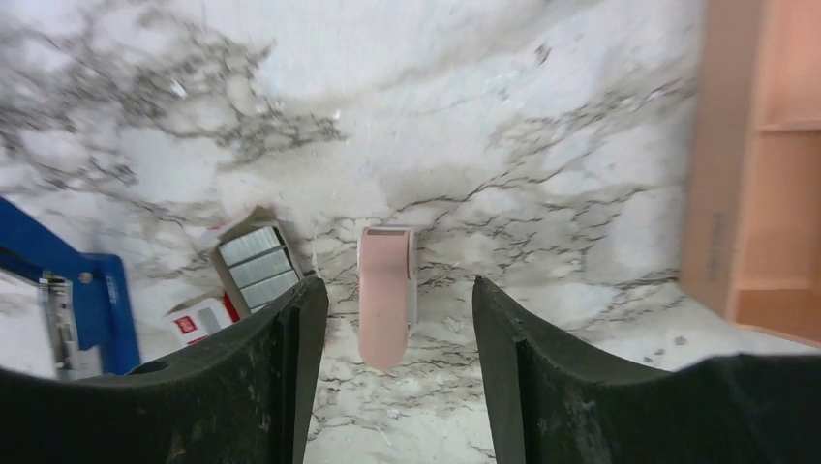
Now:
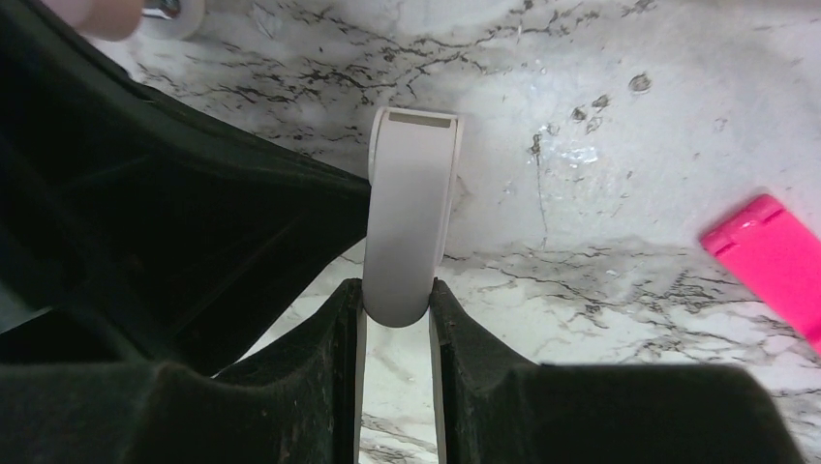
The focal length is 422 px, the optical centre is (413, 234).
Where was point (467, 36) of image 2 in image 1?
[577, 325]
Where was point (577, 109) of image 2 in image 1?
[646, 357]
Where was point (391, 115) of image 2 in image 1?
moved
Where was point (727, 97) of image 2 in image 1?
[731, 344]
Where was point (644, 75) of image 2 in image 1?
[682, 337]
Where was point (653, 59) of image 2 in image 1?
[685, 329]
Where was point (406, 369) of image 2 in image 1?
out of view
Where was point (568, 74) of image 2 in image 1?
[638, 340]
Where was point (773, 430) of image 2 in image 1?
on the gripper
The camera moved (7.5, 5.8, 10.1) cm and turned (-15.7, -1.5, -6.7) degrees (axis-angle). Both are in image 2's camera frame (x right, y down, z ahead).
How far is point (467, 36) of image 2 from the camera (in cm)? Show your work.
Match in image 1: (577, 325)
Lens distortion: small
With the camera's turn undone = (577, 325) rotated by (15.7, 1.5, 6.7) degrees = (580, 227)
Parallax in y = 227 - 36 = 191 px
Pixels from centre = 227 - 234 = -7 px
Depth = (focal length * move down - pixels from centre * move ahead) / parallax = (422 * 5.8 - (-7) * 10.1) / 191 = (2447.6 - (-70.7)) / 191 = 2518.3 / 191 = 13.2 cm
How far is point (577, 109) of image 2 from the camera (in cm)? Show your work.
Match in image 1: (646, 357)
Lens distortion: small
With the camera's turn undone = (646, 357) rotated by (15.7, 1.5, 6.7) degrees = (640, 265)
Parallax in y = 265 - 109 = 156 px
Pixels from centre = 265 - 234 = 31 px
Depth = (focal length * move down - pixels from centre * move ahead) / parallax = (422 * 5.8 - 31 * 10.1) / 156 = (2447.6 - 313.1) / 156 = 2134.5 / 156 = 13.7 cm
